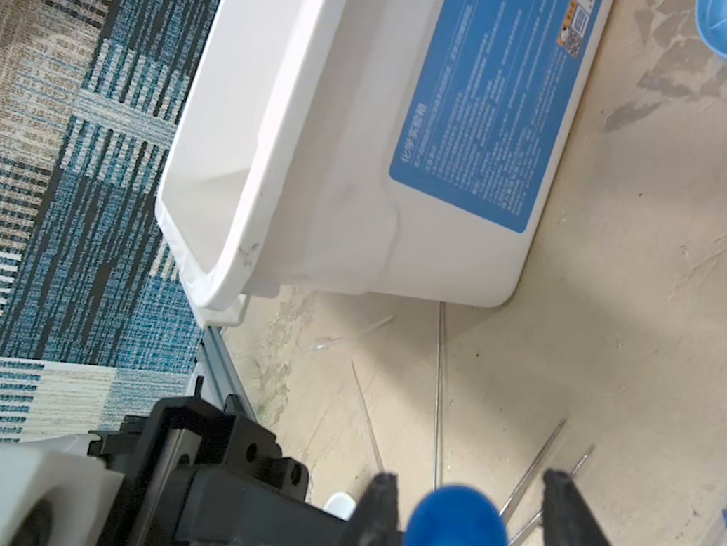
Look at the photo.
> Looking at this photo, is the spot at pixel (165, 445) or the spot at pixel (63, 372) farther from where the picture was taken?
spot at pixel (63, 372)
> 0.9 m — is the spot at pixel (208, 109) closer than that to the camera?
Yes
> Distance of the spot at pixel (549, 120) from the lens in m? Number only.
0.251
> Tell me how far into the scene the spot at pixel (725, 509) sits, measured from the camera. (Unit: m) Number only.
0.167
